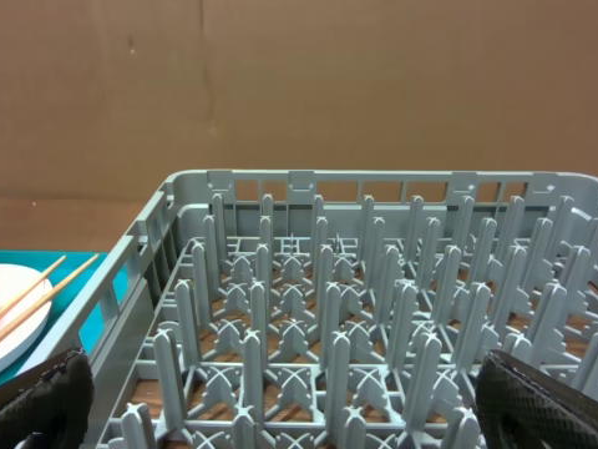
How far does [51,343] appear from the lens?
0.692 ft

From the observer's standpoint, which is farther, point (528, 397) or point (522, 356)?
point (522, 356)

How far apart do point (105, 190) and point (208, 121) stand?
21.2 centimetres

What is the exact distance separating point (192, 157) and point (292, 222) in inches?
8.54

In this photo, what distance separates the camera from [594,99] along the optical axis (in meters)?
0.550

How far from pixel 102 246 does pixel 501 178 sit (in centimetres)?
48.9

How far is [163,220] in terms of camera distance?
0.412m

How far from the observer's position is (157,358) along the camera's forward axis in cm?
23.2

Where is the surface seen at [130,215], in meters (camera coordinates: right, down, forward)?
(-0.252, -0.014, 0.593)

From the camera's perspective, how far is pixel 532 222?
0.489m

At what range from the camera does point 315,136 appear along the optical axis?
0.585 metres

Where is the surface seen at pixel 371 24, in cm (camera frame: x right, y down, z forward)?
(9.3, -25.6, 51.8)

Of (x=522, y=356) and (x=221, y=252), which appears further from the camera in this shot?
(x=221, y=252)

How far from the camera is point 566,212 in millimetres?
477

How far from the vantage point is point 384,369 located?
1.018ft

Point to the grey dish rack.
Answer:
[388, 311]

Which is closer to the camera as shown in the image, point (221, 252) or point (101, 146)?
point (221, 252)

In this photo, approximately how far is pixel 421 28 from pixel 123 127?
0.436 m
